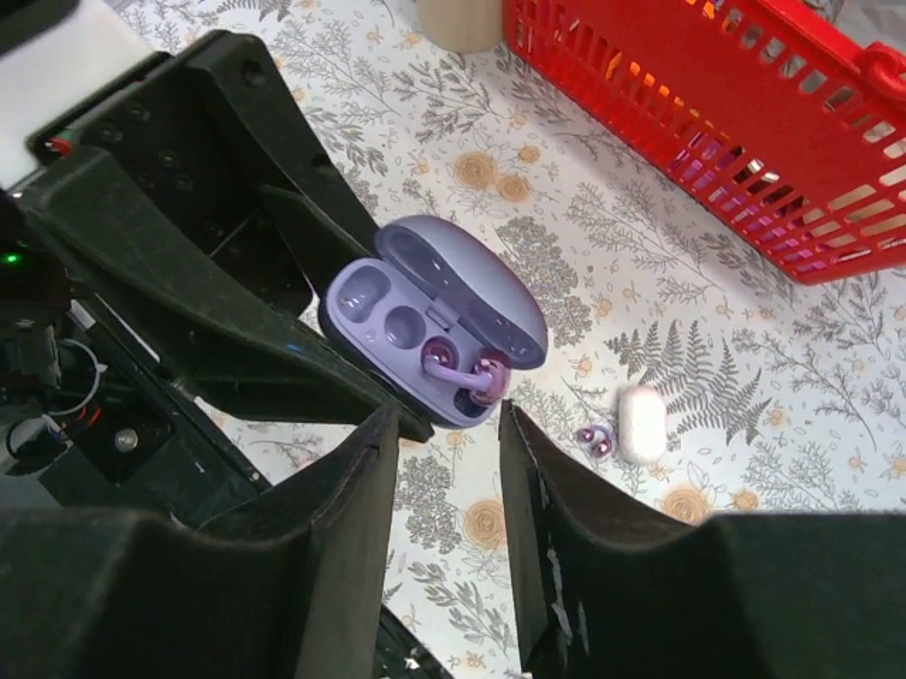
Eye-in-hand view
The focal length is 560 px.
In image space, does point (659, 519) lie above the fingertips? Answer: no
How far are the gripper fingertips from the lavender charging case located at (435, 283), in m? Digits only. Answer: 0.042
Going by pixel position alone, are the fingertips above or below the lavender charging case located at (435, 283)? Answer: below
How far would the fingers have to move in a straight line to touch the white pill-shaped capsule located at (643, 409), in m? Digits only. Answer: 0.365
